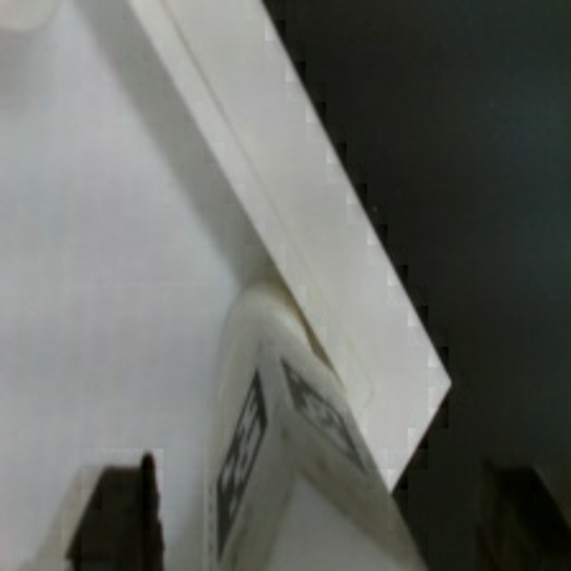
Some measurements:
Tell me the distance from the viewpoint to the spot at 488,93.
16.4 cm
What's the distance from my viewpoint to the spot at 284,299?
14.4 cm
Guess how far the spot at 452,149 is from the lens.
16.5 cm
